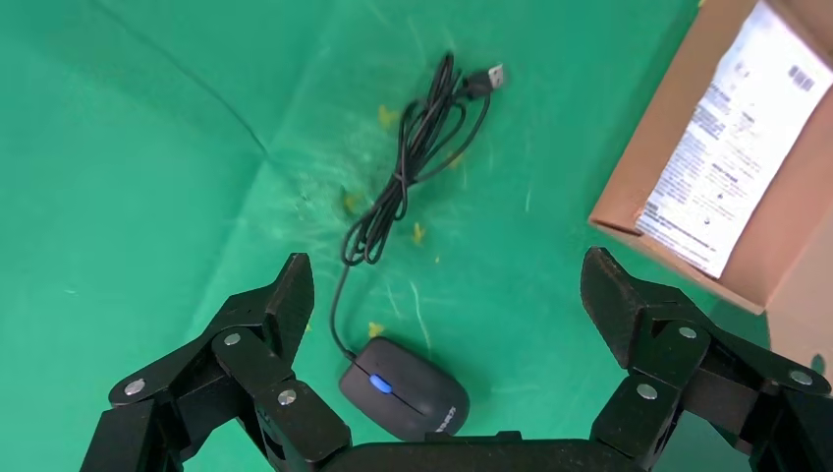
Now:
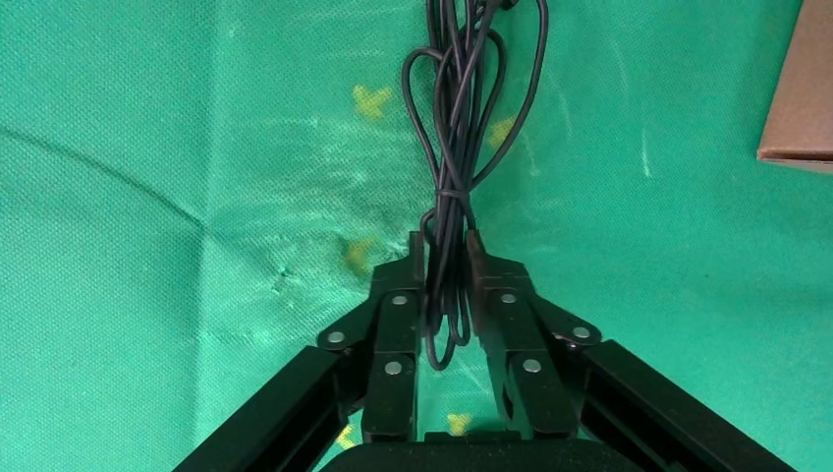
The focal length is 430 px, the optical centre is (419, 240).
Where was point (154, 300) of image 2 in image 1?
[220, 189]
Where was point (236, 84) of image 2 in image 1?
[316, 80]
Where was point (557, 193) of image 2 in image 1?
[473, 203]
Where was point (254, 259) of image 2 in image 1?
[290, 184]
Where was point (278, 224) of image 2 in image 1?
[310, 168]
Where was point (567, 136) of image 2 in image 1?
[488, 172]
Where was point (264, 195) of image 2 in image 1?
[309, 148]
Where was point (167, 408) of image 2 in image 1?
[200, 260]
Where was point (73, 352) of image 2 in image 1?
[158, 205]
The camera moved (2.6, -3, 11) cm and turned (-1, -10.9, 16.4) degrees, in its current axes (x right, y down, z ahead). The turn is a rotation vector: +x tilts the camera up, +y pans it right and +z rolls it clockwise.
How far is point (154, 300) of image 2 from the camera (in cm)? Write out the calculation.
Same point in image 1: (220, 189)
Lens distortion: small
Corrected for the turn = (220, 189) rotated by (1, 10.9, -16.4) degrees = (304, 228)
Shift in x = 304 - 154 = 150 px
Pixels from centre = 304 - 419 = -115 px
Depth = (focal length * move right - pixels from centre * move ahead) / shift = (430 * 2.6 - (-115) * 11) / 150 = (1118 - (-1265)) / 150 = 2383 / 150 = 15.9 cm
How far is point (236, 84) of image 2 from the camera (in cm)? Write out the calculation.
Same point in image 1: (316, 80)
Lens distortion: small
Corrected for the turn = (316, 80) rotated by (1, 10.9, -16.4) degrees = (358, 101)
Shift in x = 358 - 236 = 122 px
Pixels from centre = 358 - 419 = -61 px
Depth = (focal length * move right - pixels from centre * move ahead) / shift = (430 * 2.6 - (-61) * 11) / 122 = (1118 - (-671)) / 122 = 1789 / 122 = 14.7 cm
